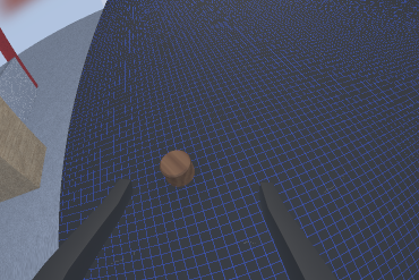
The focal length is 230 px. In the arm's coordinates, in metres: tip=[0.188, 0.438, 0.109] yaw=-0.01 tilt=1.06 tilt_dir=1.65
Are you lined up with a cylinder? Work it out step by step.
Cylinder: at (177, 168)
Going straight down, the gripper lands at: (211, 222)
Error right in the image ~ -0.028 m
Error up in the image ~ 0.045 m
Image right, in the arm's axes = (cos(yaw), sin(yaw)) = (cos(-0.01), sin(-0.01)) = (1.000, -0.010)
Image up, in the arm's axes = (-sin(yaw), cos(yaw)) = (0.010, 1.000)
Move = error right * image right + error up * image up = -0.028 * (1.000, -0.010) + 0.045 * (0.010, 1.000) = (-0.028, 0.045) m
New position = tip + move = (0.188, 0.438) + (-0.028, 0.045) = (0.160, 0.483) m
Distance to move = sqrt((-0.028)**2 + 0.045**2) = 0.053 m
Lined up (within 0.02 m)? 0.053 >= 0.02, so no
